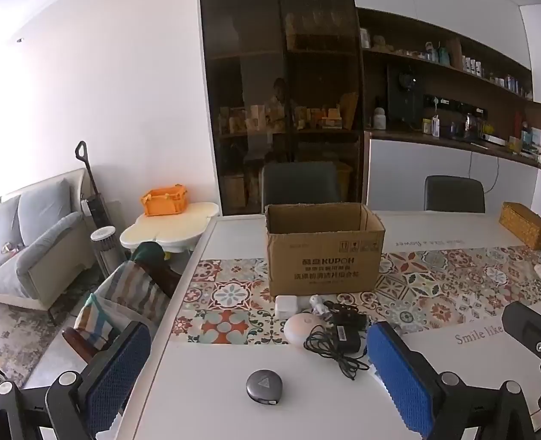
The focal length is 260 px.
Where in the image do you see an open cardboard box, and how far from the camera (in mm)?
[324, 249], 483 mm

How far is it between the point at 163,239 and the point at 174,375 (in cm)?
111.6

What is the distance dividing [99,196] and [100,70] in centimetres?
101.0

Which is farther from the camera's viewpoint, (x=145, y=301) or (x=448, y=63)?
(x=448, y=63)

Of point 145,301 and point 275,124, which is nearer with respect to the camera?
point 145,301

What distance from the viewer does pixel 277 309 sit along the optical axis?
0.47 metres

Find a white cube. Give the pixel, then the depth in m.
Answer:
(286, 303), 0.482 m

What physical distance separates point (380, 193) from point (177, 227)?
3.901 ft

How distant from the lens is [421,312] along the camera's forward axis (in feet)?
1.50

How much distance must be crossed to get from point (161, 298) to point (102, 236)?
3.530ft

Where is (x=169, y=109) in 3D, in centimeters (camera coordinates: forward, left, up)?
(164.1, 69.1, 79.3)

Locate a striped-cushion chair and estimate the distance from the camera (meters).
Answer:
(125,300), 0.510 meters

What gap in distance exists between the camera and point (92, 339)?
0.38 meters

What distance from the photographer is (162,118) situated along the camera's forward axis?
5.453 ft

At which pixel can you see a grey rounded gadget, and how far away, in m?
[264, 387], 0.319 m

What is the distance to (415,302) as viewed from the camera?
1.605ft

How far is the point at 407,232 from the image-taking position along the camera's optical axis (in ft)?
2.57

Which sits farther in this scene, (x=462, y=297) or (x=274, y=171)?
(x=274, y=171)

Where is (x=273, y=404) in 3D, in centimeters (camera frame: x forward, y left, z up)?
(30.8, -0.7, -26.0)

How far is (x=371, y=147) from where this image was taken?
127.4 cm

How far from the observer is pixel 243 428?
27.8cm
